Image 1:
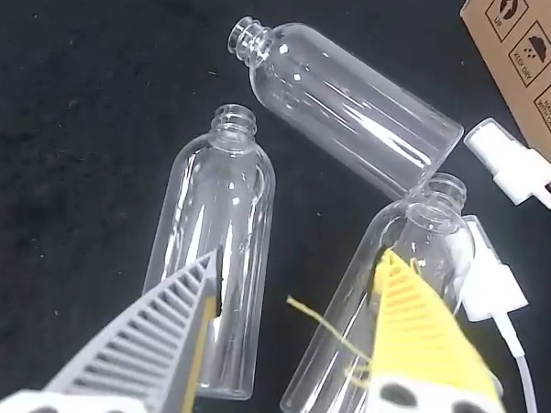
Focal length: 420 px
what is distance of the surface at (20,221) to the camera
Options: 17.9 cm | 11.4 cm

17.9 cm

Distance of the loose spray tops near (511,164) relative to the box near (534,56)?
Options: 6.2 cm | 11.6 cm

6.2 cm

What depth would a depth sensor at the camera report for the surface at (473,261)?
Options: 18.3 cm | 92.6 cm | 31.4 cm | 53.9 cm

18.3 cm

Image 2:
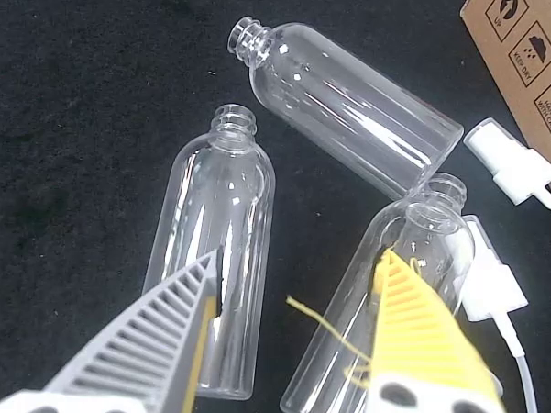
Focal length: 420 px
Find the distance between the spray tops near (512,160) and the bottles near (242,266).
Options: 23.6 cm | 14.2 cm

14.2 cm

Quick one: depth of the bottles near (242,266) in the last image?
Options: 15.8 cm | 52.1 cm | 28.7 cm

15.8 cm

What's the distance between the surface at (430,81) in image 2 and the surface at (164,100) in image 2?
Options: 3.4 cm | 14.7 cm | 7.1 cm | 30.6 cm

14.7 cm

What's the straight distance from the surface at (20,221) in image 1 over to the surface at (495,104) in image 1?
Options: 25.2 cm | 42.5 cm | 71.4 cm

25.2 cm

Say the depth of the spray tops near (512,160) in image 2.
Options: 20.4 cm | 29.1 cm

20.4 cm

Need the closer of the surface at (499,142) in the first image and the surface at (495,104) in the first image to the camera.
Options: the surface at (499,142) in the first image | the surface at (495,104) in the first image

the surface at (499,142) in the first image

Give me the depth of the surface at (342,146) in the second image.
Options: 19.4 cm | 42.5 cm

19.4 cm

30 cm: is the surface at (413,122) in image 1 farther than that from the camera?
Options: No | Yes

No

